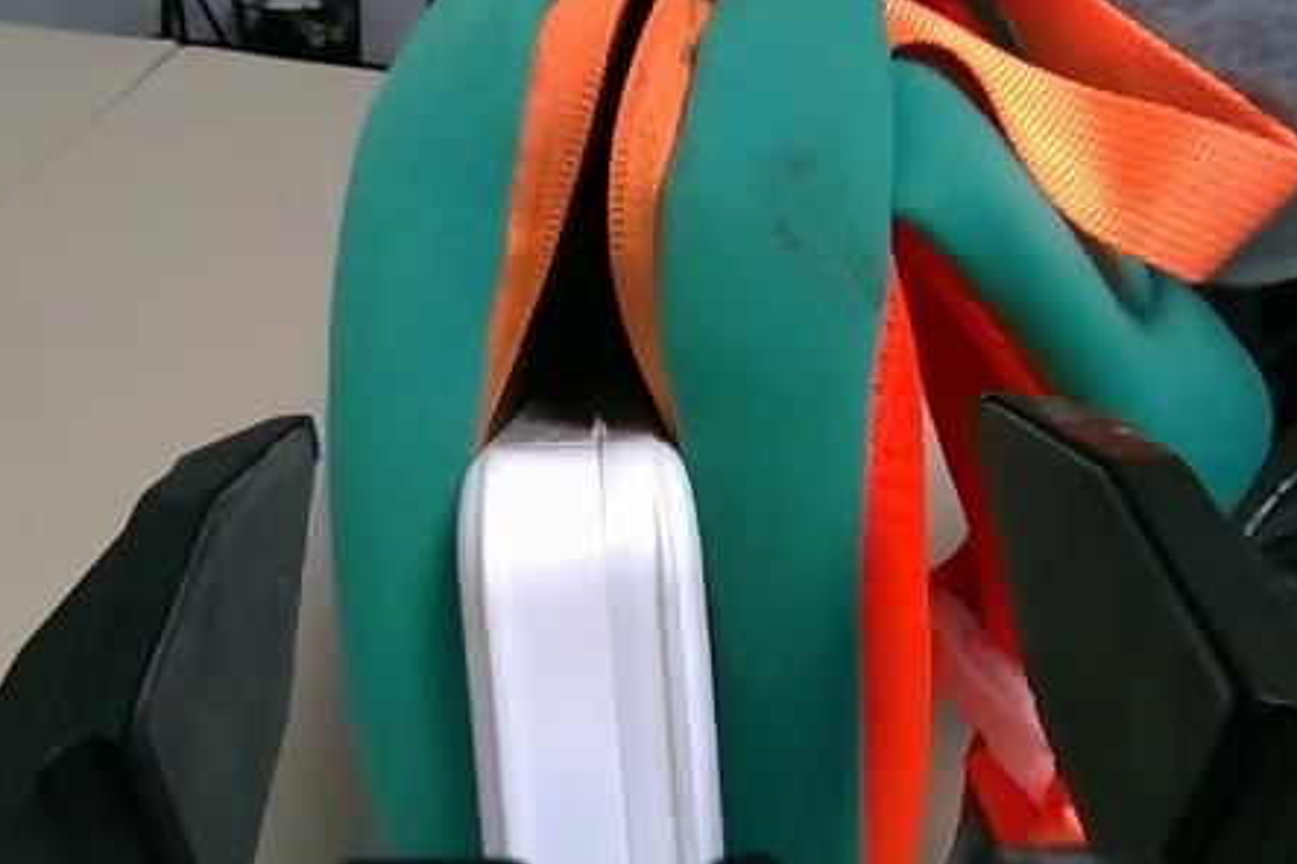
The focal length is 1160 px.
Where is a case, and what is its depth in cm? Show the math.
Location: (589, 660)
Edges: (470, 680), (709, 659)
Apparent span = sqrt((709 - 470)**2 + (680 - 659)**2) = 240 px
True span ~ 2.9 cm
Distance from the camera = focal length * true span / apparent span = 1160 * 2.9 / 240 = 14.0 cm
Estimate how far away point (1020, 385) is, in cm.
15.7
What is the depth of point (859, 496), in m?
0.141
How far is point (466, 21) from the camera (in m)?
0.158
